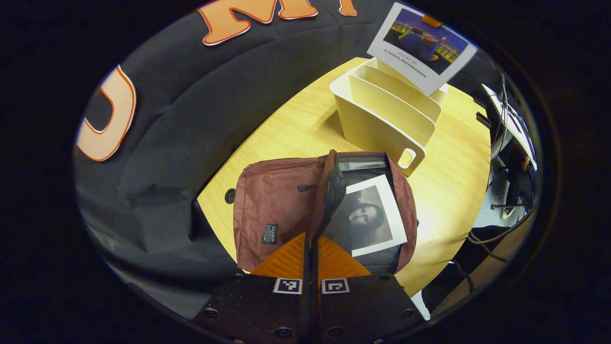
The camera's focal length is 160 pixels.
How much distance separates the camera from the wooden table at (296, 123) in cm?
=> 51.1
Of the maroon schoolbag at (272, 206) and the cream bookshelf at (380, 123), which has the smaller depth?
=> cream bookshelf
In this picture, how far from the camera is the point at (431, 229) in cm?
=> 25.5
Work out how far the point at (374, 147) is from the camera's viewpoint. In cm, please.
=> 35.2
